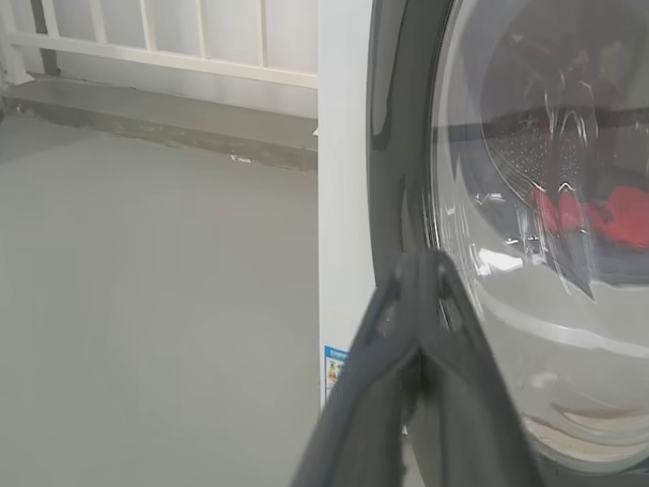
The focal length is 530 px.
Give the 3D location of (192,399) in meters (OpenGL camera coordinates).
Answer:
(-0.173, -0.212, -0.780)

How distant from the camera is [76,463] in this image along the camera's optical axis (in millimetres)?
709

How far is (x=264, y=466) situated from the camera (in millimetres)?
682

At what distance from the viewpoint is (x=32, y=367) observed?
0.86 m

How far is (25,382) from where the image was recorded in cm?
83.7

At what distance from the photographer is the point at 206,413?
758 mm

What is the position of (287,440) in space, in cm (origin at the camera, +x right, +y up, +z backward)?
(-4.2, -24.9, -70.8)

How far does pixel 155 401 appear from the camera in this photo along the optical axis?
0.78 metres

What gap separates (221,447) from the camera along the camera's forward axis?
2.327 feet

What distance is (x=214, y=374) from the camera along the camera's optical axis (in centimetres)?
81.9

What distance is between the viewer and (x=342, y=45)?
0.46 metres

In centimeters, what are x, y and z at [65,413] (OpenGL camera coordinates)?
(-33.6, -22.3, -78.1)
